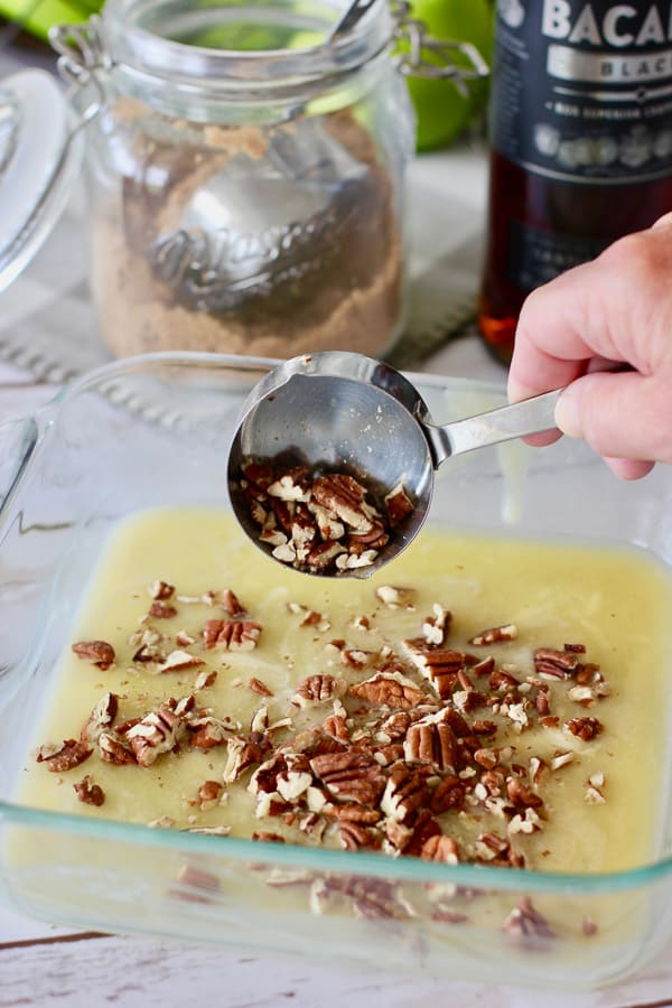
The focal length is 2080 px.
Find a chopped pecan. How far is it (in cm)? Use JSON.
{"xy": [351, 775], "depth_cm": 59.2}
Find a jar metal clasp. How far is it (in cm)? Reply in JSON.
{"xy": [82, 64], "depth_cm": 73.3}
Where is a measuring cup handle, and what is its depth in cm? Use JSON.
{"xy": [494, 426], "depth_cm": 60.2}
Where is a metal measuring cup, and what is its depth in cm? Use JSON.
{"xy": [364, 434], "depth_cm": 63.4}
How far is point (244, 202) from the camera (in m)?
0.738
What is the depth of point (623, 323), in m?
0.559
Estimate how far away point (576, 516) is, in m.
0.699
